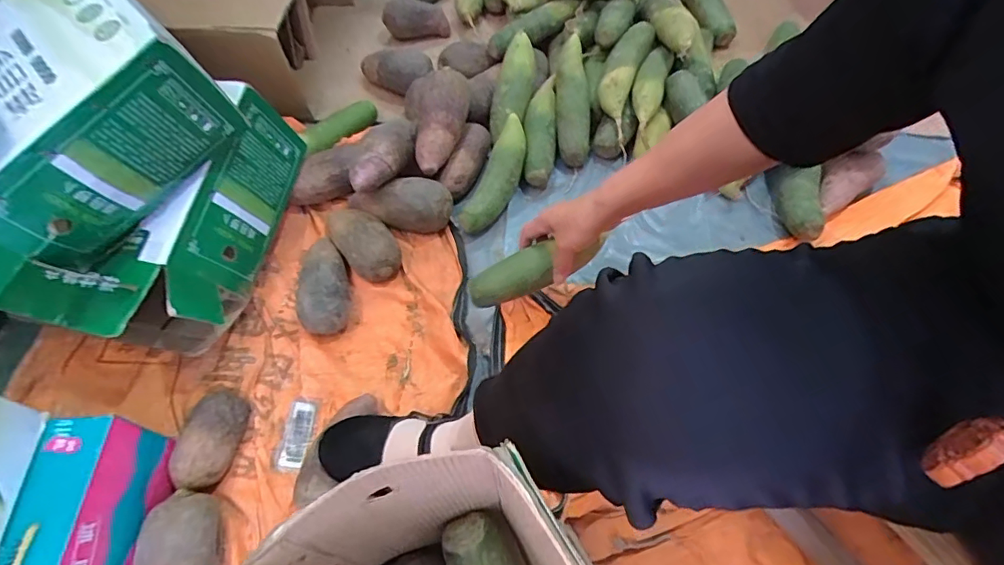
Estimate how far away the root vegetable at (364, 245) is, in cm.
73.8
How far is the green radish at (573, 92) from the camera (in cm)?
82.0
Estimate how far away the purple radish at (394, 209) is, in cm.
75.6
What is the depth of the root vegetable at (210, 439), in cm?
59.8
